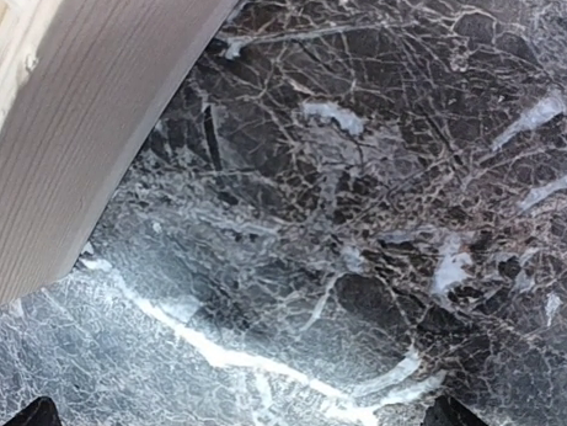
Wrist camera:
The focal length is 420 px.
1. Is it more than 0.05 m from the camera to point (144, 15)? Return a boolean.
true
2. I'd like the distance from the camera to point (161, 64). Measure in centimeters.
9.3 cm
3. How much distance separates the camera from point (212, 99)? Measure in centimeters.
10.6 cm
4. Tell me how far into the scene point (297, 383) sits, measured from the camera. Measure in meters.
0.113 m
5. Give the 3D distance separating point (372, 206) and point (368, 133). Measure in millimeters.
17 mm
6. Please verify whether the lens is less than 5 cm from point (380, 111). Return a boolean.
false
